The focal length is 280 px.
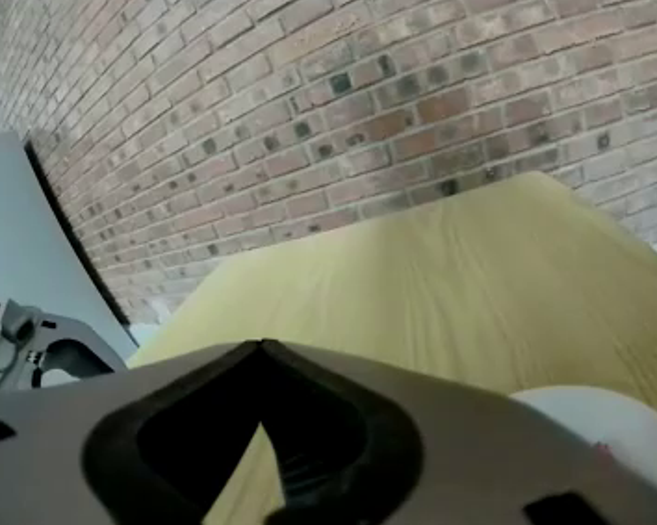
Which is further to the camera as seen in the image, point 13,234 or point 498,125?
point 13,234

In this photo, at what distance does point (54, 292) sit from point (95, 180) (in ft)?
1.88

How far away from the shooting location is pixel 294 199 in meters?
0.70

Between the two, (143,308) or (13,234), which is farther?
(143,308)

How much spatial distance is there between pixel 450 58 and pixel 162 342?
729mm

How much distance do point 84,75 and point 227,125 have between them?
0.60 m

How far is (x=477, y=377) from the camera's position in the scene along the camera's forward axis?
19.4cm

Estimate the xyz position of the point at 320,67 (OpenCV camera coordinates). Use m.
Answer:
(-0.001, -0.413, 0.509)

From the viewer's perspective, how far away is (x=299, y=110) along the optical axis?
0.57m

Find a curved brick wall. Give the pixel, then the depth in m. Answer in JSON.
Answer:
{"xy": [407, 15], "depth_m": 0.427}

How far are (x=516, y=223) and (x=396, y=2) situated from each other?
1.554 ft

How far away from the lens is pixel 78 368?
0.20 m

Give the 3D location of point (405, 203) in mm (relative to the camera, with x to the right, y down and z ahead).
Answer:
(184, -135, 656)

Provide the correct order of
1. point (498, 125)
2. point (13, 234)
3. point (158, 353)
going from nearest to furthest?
point (158, 353)
point (498, 125)
point (13, 234)

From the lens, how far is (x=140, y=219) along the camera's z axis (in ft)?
2.79

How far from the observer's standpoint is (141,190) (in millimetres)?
777

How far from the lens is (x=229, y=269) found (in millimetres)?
534

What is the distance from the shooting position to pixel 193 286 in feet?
3.19
